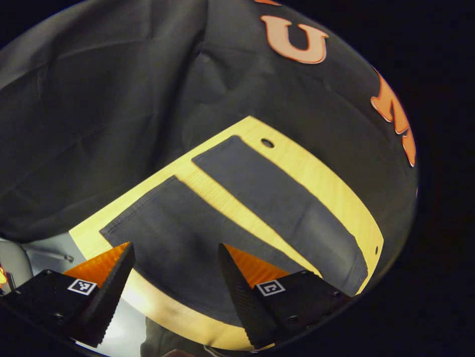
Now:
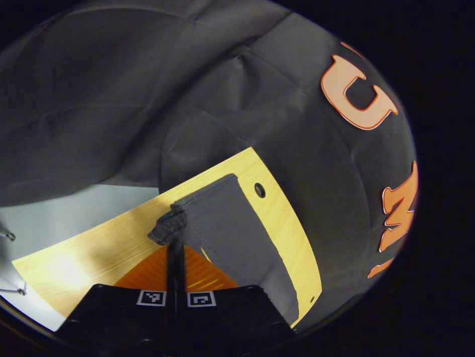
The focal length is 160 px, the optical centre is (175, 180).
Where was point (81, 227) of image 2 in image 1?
hidden
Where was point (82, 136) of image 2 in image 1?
[114, 148]
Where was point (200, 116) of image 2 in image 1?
[200, 109]
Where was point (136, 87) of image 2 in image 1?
[141, 100]
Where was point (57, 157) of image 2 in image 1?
[98, 172]
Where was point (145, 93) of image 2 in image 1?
[149, 103]
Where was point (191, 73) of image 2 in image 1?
[175, 78]
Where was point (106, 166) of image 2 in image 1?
[142, 174]
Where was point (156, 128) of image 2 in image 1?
[171, 130]
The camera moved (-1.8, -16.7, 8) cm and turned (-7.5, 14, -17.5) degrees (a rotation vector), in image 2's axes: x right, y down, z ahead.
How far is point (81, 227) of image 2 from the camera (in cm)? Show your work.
Match in image 1: hidden, so can't triangulate
Estimated depth: about 84.4 cm
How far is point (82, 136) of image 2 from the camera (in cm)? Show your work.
Match in image 1: (114, 148)
Lens distortion: too large to triangulate
Estimated depth: about 50.6 cm
